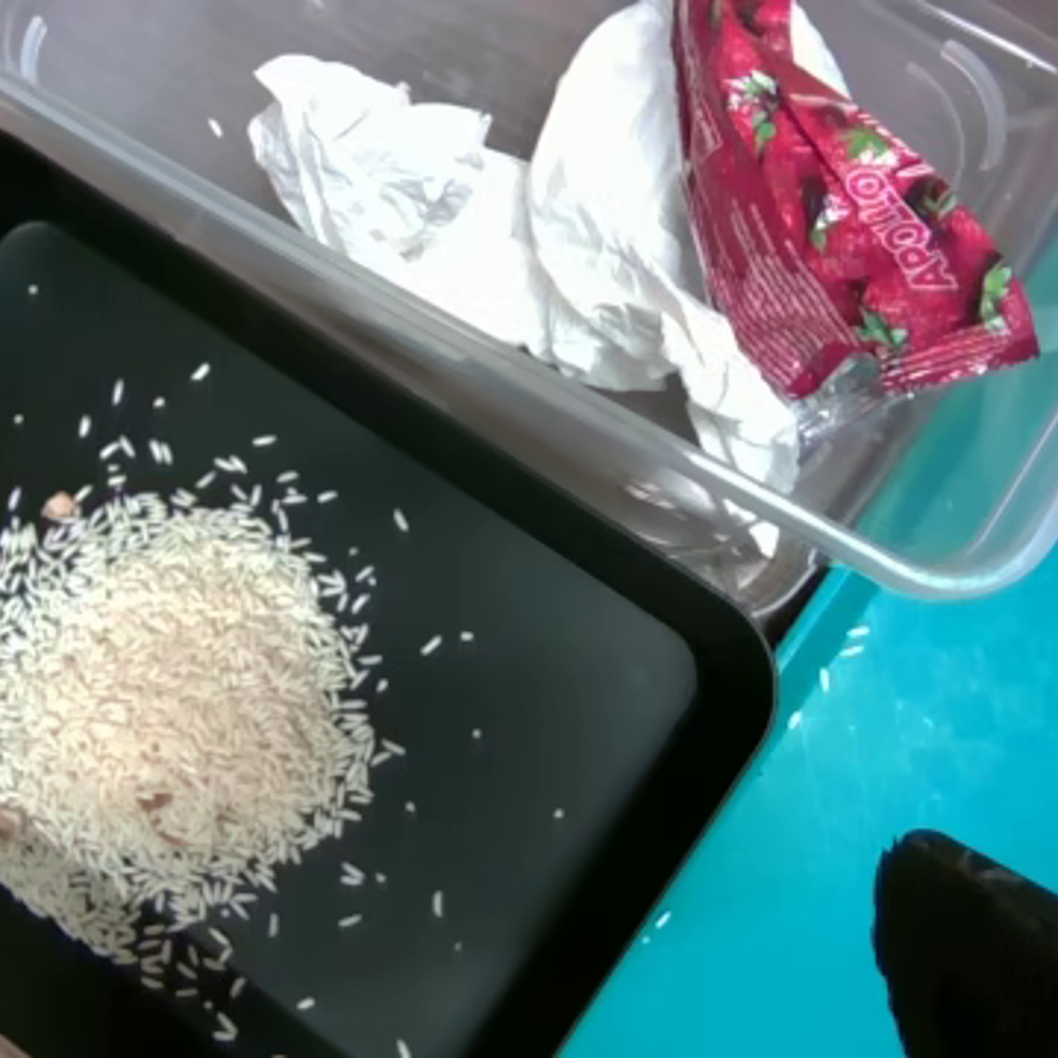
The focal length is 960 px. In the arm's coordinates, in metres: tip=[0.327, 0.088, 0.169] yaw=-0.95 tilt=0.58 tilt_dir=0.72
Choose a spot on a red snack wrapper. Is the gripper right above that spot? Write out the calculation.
Red snack wrapper: pixel (856, 268)
Where the gripper would land: (465, 729)
Gap right in the picture ≈ 0.088 m
Gap up in the picture ≈ 0.106 m
Picture right, in the arm's axes = (cos(yaw), sin(yaw)) = (cos(-0.95), sin(-0.95)) = (0.582, -0.813)
Picture up, in the arm's axes = (-sin(yaw), cos(yaw)) = (0.813, 0.582)
Move = gap right · picture right + gap up · picture up = 0.088 · (0.582, -0.813) + 0.106 · (0.813, 0.582) = (0.137, -0.010) m
New position = tip + move = (0.327, 0.088) + (0.137, -0.010) = (0.464, 0.078) m
Length of the move = √(0.137² + (-0.010)²) = 0.137 m
Lined up (within 0.02 m)? 0.137 ≥ 0.02, so no
